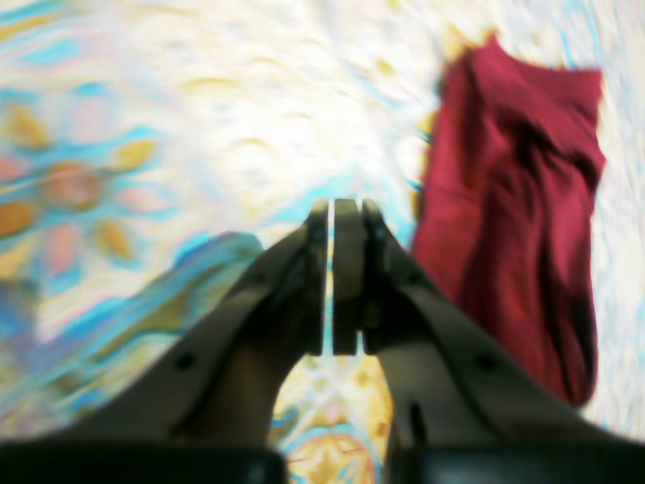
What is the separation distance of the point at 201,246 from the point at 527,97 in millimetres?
261

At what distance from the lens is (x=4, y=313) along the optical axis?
4.65 inches

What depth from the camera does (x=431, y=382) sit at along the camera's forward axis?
6.8 centimetres

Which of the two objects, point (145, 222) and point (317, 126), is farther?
point (317, 126)

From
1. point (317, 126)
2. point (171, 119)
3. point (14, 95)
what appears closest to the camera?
point (14, 95)

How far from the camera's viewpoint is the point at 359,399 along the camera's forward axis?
19.1cm

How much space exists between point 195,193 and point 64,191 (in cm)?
4.3

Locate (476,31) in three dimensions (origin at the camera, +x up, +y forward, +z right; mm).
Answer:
(153, 259, 112)

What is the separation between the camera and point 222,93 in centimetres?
15.7

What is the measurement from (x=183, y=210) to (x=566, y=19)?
0.408m

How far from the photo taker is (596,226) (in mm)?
372

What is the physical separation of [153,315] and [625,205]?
0.521 m

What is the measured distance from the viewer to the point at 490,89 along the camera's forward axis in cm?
24.8

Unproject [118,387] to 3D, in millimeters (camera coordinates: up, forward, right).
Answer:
(-52, 133, -72)

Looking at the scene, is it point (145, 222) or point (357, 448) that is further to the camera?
point (357, 448)

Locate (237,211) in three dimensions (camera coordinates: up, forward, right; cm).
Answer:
(1.3, 15.9, -3.6)

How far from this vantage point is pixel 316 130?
18.2 centimetres

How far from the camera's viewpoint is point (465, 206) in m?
0.237

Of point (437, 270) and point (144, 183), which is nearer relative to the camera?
point (144, 183)

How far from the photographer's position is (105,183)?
13.4 centimetres

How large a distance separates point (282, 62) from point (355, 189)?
0.229 feet

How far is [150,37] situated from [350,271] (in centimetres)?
12.2

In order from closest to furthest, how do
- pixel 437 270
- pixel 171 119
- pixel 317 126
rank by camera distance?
pixel 171 119 < pixel 317 126 < pixel 437 270
